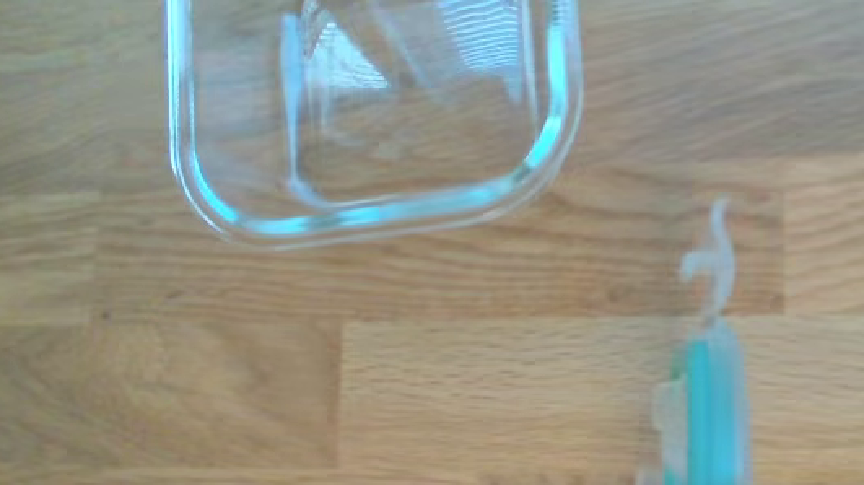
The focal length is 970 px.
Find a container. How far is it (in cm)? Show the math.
Location: (373, 33)
Opposite edges: (168, 64), (580, 64)
Size in the image = 580 - 168 = 412 px
Actual size ≈ 15.8 cm
Depth = focal length · actual size / size in the image = 970 · 15.8 / 412 = 37.2 cm
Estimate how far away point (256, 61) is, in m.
0.365
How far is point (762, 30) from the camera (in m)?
0.321
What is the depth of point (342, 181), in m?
0.350
